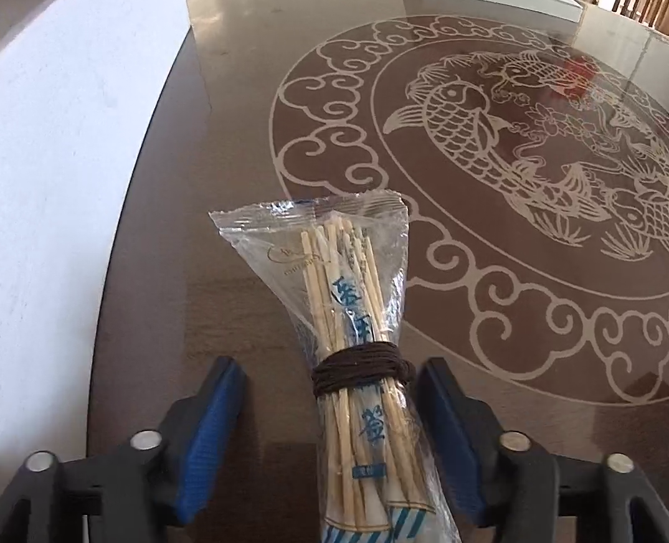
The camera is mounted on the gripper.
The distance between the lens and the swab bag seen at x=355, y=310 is 112 mm.
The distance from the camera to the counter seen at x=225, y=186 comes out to 174 mm.
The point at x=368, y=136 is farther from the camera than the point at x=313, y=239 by 66 mm.
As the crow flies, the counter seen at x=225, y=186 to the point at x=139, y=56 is 106 mm.
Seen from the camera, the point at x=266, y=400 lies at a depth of 125 mm.
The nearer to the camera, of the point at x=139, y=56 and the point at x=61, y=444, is the point at x=61, y=444.
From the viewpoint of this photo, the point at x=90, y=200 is 137 mm away.
